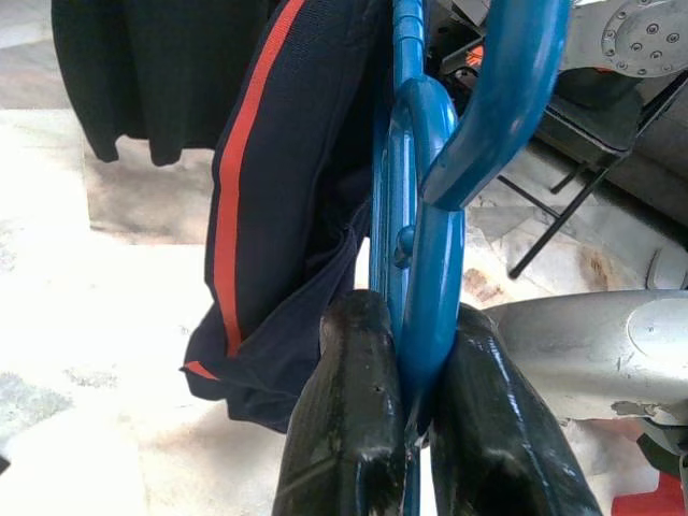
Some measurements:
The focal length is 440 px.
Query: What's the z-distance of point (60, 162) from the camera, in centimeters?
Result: 96.8
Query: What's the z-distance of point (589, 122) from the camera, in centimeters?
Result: 96.8
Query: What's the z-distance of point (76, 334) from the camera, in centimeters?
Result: 79.7
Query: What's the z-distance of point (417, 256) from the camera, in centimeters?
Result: 6.9
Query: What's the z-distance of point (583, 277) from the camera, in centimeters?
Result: 135.0
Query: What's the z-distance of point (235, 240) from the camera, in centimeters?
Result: 23.6
